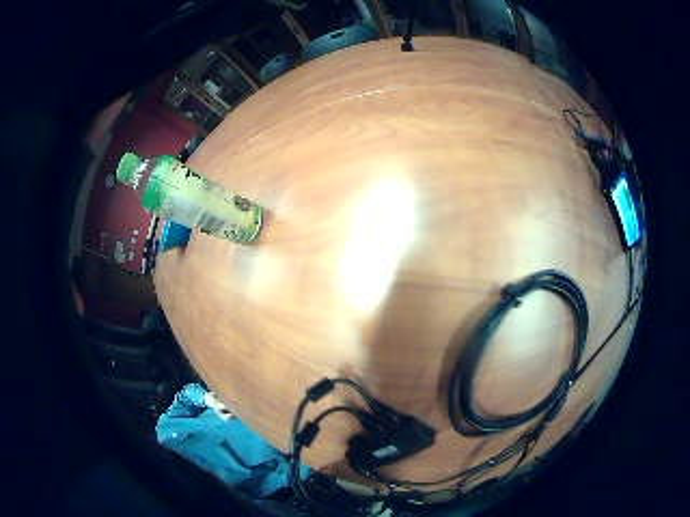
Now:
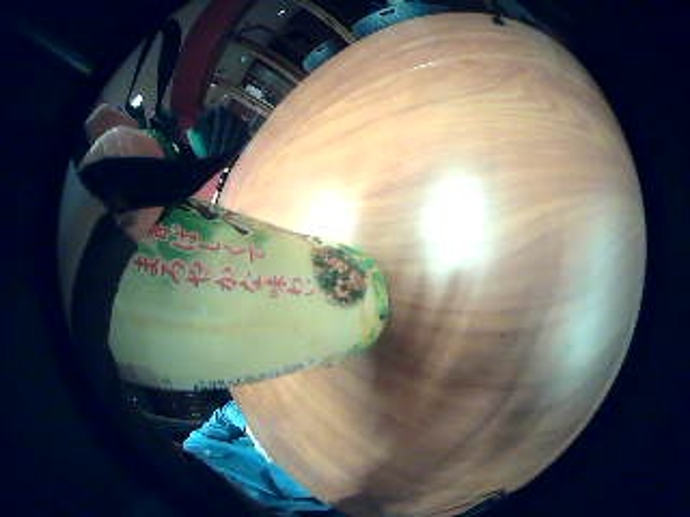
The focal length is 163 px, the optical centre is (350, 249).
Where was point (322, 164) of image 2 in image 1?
[249, 174]
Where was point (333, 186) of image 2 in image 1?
[251, 184]
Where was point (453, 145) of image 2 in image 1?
[290, 166]
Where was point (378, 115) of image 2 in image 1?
[275, 149]
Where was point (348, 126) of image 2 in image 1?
[264, 153]
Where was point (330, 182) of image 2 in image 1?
[251, 182]
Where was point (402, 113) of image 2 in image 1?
[283, 149]
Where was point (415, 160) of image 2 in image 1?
[277, 173]
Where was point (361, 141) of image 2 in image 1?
[265, 163]
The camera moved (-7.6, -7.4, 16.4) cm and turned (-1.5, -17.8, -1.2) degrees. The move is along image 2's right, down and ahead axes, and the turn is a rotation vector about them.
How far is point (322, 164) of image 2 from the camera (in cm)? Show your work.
Same point in image 1: (249, 174)
Lens distortion: too large to triangulate
Depth by eye ≈ 15.4 cm
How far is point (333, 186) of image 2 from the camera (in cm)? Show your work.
Same point in image 1: (251, 184)
Lens distortion: too large to triangulate
Depth by eye ≈ 13.2 cm
